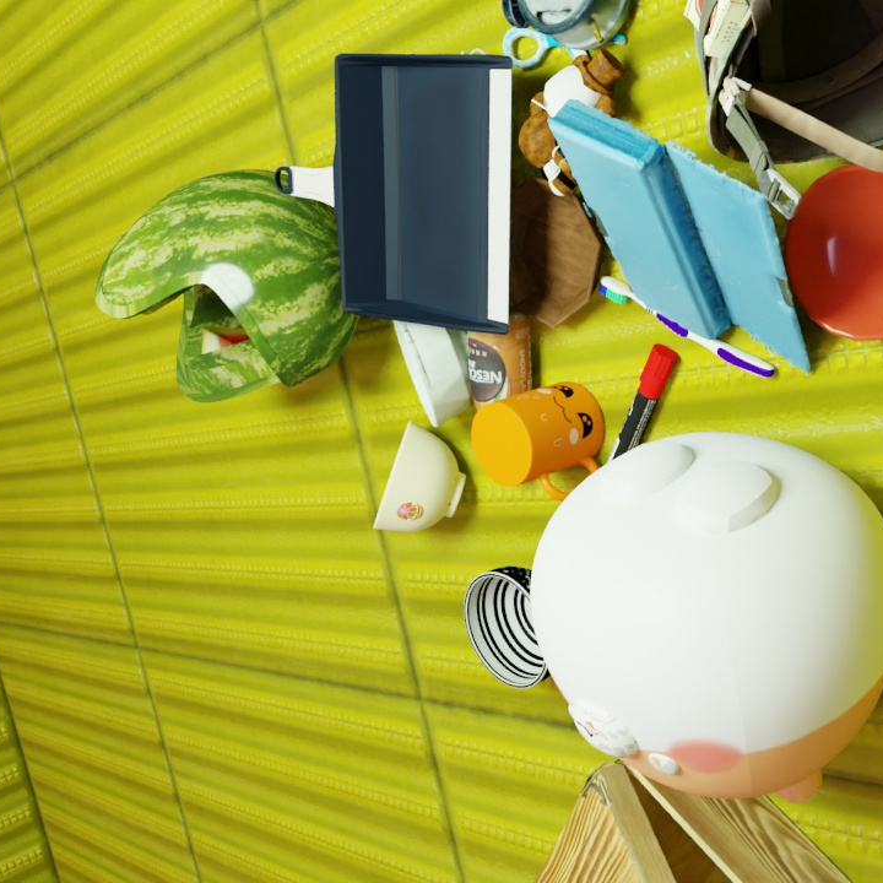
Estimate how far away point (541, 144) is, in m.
0.89
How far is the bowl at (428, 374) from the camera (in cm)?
110.9
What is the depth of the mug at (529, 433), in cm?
102.0
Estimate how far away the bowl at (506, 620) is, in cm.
112.2
